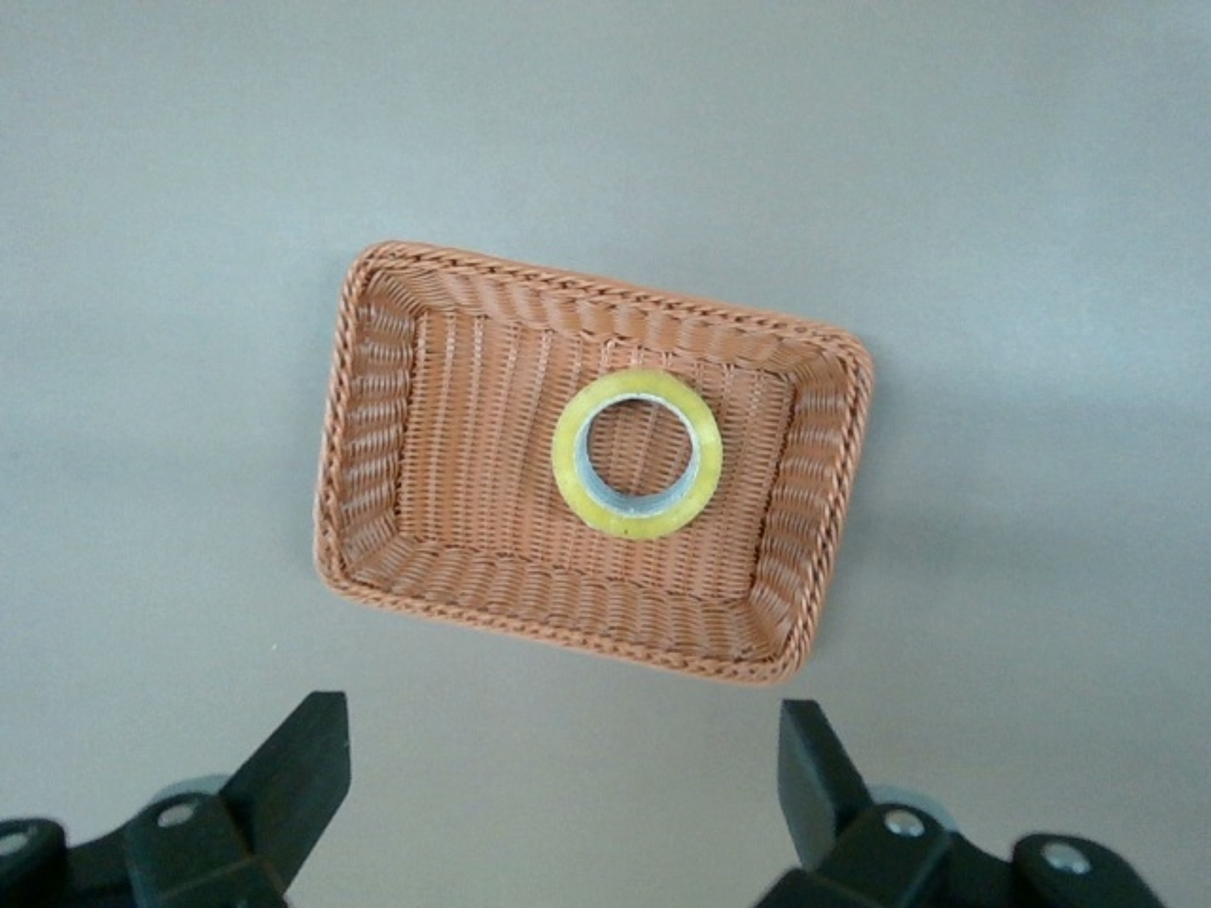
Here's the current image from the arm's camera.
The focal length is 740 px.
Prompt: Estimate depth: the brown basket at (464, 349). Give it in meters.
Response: 0.529 m.

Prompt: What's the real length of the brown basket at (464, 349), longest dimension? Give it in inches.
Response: It's 13.6 in long.

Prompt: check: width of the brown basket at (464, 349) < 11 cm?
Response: No

